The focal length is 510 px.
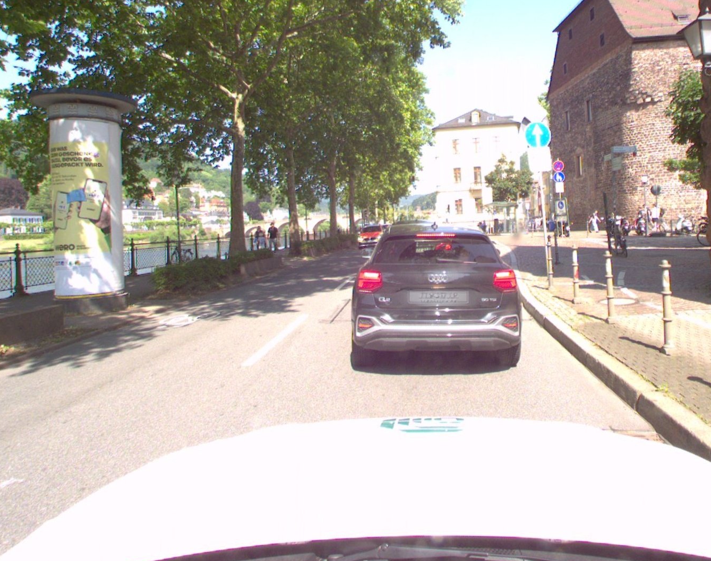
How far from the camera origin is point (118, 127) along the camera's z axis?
36.5 ft

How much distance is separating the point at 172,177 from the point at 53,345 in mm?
18389

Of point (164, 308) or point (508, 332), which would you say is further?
point (164, 308)

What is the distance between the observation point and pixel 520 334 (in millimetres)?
4892

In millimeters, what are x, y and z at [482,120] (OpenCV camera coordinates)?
(17303, -21241, 65733)

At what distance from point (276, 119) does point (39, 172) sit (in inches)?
333

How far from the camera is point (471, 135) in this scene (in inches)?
2583

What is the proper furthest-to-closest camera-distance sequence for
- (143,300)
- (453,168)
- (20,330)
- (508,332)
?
(453,168), (143,300), (20,330), (508,332)

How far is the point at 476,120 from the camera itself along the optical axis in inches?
2581

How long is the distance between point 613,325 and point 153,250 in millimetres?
17719

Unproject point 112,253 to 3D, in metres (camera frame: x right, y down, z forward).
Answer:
(-4.80, -0.59, 11.03)

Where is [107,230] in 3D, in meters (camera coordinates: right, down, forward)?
(-4.83, -1.04, 10.83)

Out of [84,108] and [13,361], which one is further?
[84,108]

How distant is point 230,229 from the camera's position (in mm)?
19779

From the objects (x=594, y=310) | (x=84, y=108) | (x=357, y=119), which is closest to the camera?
(x=594, y=310)

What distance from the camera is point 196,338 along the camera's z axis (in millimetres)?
7902

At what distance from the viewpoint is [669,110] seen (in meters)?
17.5

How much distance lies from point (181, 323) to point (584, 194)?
43.7m

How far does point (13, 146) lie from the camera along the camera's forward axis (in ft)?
64.4

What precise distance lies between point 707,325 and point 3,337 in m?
9.16

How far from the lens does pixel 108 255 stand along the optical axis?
1091cm

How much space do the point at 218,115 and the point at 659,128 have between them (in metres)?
31.0

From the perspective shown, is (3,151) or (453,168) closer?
(3,151)
